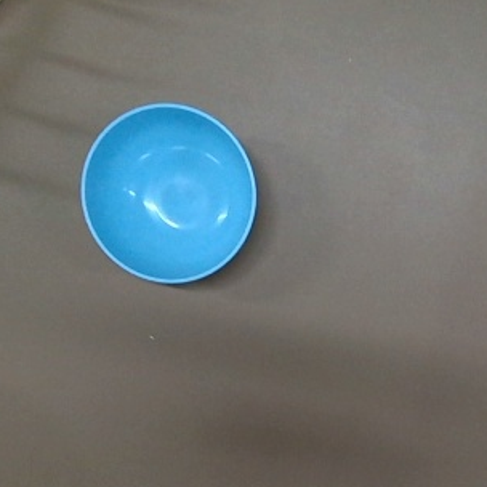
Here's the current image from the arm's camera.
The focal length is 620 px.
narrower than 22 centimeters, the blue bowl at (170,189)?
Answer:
Yep.
